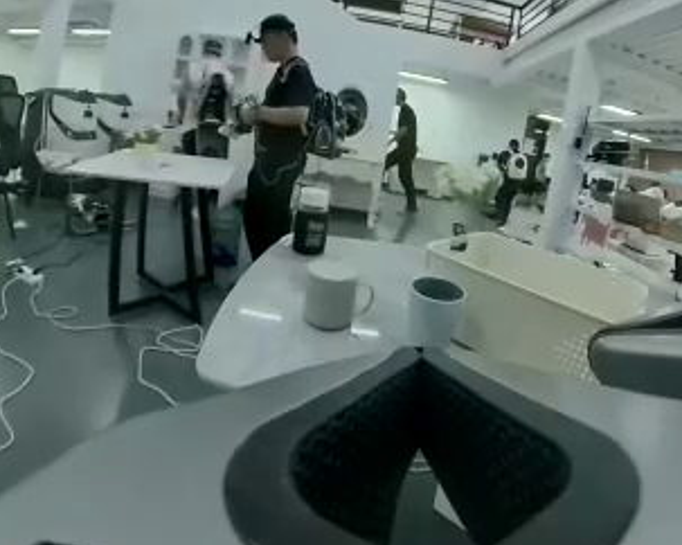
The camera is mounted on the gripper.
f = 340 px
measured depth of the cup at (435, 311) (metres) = 0.45
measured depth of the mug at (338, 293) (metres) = 0.55
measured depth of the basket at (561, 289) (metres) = 0.61
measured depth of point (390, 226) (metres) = 3.95
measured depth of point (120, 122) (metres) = 3.50
